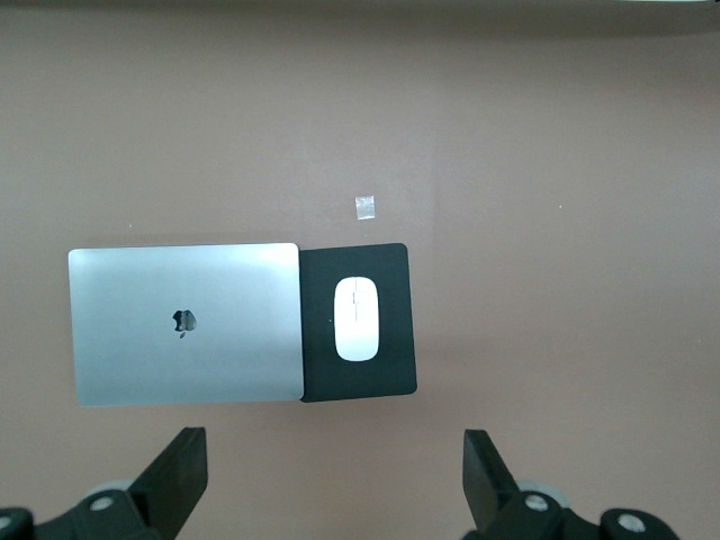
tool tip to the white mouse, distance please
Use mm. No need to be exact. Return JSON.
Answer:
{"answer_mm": 423}
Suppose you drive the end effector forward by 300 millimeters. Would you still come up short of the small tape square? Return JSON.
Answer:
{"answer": true}
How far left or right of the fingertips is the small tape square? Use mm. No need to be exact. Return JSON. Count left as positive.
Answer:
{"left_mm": -10}
